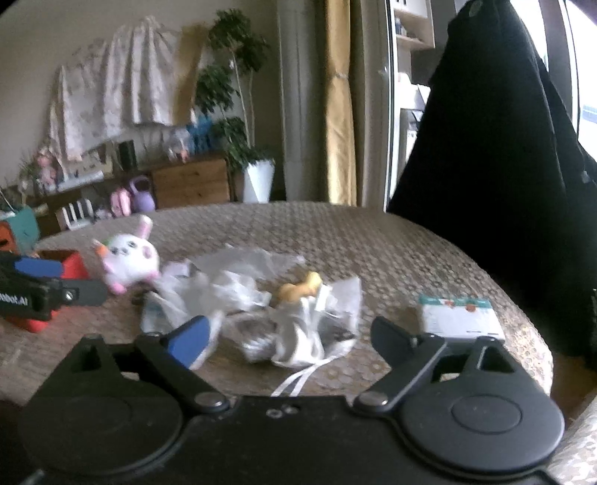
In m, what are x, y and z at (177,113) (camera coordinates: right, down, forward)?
(-0.813, -0.998, 1.665)

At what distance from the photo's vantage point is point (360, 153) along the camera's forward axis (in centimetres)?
161.1

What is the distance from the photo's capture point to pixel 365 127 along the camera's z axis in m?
1.51

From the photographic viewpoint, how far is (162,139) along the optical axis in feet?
5.94

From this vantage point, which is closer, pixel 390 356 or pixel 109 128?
pixel 390 356

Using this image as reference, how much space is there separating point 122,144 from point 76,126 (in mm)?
445

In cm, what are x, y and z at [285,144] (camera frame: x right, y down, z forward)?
(-4.9, -75.3, 178.7)

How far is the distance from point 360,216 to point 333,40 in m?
1.30

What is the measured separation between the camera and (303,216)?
2.222ft

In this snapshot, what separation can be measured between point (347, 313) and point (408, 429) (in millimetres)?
280

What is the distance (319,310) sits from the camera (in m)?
0.31

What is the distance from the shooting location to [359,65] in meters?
1.34

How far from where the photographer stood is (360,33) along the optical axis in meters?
1.22

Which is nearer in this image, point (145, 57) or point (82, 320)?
point (82, 320)

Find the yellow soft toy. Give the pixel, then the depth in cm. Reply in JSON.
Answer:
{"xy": [300, 287], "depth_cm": 35.7}

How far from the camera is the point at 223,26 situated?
1280 millimetres

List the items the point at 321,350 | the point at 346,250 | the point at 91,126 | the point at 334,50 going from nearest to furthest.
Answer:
the point at 321,350
the point at 346,250
the point at 334,50
the point at 91,126

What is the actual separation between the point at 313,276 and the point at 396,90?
1.46m
